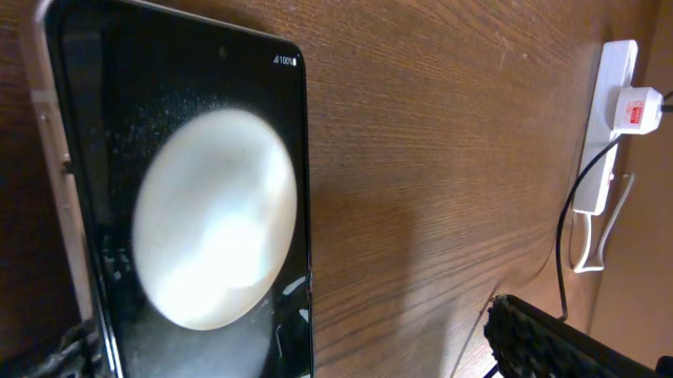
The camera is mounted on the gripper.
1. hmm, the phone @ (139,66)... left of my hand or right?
left
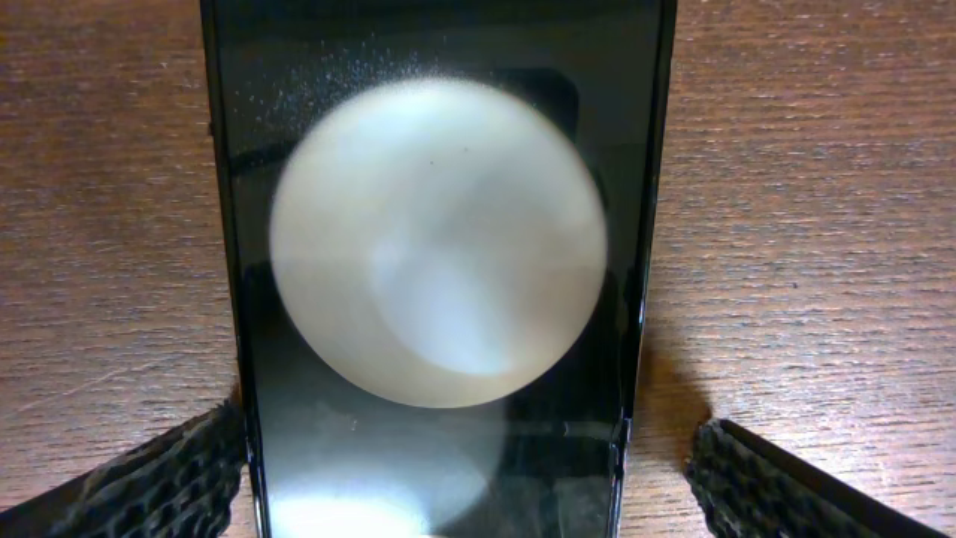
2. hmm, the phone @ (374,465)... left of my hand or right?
left
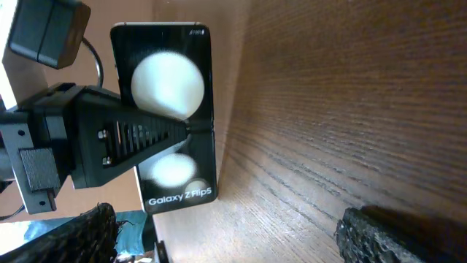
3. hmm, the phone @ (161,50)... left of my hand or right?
left
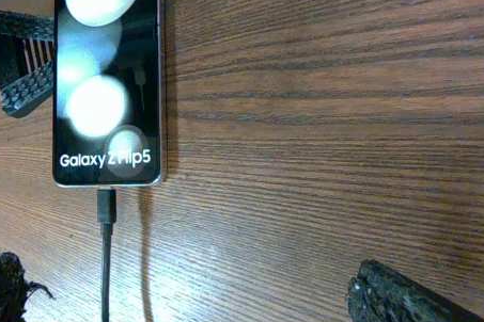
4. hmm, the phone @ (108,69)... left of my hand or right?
left
